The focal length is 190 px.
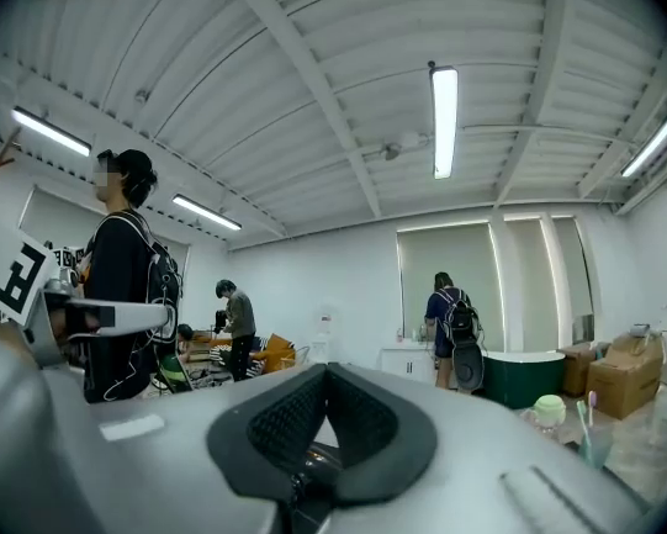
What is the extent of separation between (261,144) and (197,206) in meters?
1.286

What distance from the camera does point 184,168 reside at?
1.774 meters

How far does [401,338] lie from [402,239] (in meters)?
1.580

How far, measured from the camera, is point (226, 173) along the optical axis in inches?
82.53

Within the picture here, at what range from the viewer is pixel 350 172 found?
2.227 m

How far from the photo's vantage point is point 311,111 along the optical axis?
140.5 centimetres

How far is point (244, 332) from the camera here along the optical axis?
2.244m

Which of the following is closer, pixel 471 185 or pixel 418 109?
pixel 418 109

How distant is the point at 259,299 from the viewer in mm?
3745

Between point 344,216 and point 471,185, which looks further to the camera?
point 344,216

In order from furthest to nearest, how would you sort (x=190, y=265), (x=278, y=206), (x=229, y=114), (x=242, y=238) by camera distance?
1. (x=242, y=238)
2. (x=190, y=265)
3. (x=278, y=206)
4. (x=229, y=114)

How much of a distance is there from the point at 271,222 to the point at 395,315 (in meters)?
2.676

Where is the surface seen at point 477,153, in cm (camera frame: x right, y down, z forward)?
(171.0, -133.8, 169.2)

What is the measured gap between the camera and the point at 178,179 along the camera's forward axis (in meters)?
1.755

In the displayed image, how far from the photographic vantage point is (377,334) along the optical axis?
2749mm

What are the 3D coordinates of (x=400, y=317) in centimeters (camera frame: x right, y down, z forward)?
(102.2, 77.2, 271.8)

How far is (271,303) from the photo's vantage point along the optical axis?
359.7cm

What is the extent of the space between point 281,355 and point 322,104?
323.7cm

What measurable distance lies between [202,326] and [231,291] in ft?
7.435

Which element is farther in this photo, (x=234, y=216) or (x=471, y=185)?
(x=234, y=216)

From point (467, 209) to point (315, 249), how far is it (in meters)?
2.820

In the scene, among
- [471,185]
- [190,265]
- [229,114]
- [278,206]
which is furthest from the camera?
[190,265]

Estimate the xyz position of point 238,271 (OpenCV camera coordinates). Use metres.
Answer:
(-2.285, 0.116, 4.173)
